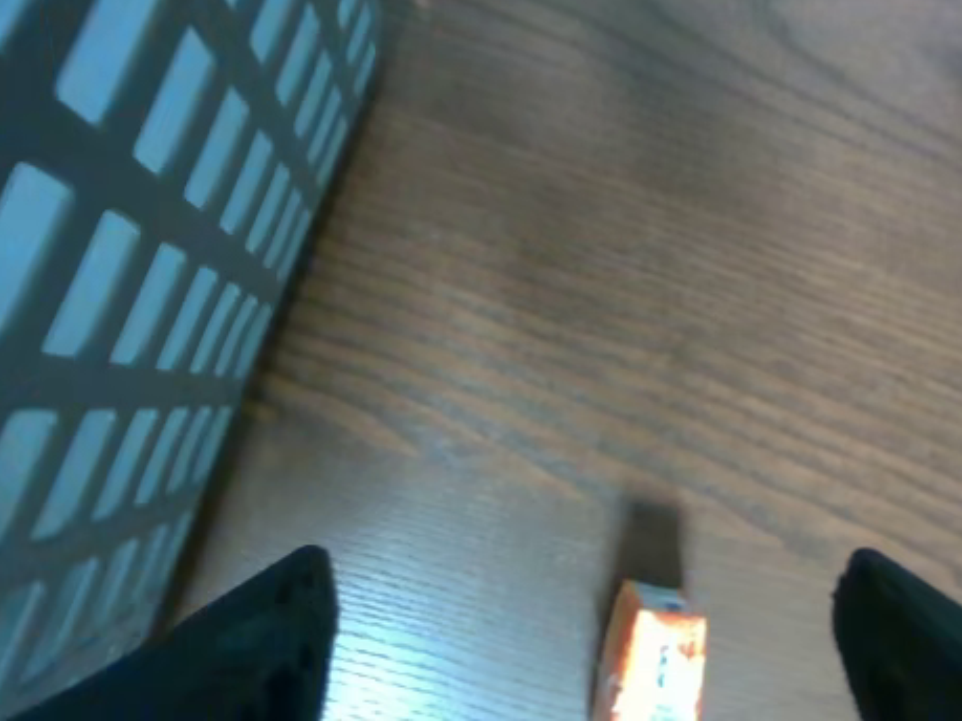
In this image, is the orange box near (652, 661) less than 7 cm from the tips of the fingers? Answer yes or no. No
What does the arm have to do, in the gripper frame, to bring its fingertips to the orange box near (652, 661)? 2.5 cm right, 12.6 cm down, 9.0 cm forward
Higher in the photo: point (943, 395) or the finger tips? Point (943, 395)
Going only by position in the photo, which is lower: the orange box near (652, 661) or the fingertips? The orange box near (652, 661)
